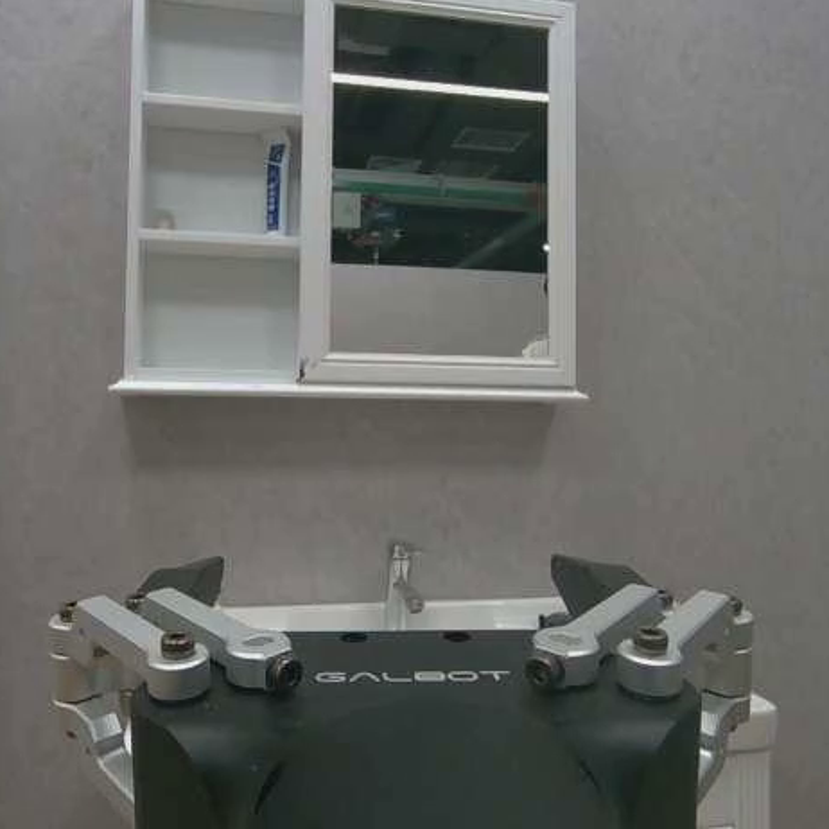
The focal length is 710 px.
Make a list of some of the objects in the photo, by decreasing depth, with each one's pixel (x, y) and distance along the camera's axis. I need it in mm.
1. white toothpaste tube: [277, 142]; 1201 mm
2. silver faucet: [401, 600]; 1173 mm
3. white sink: [738, 799]; 860 mm

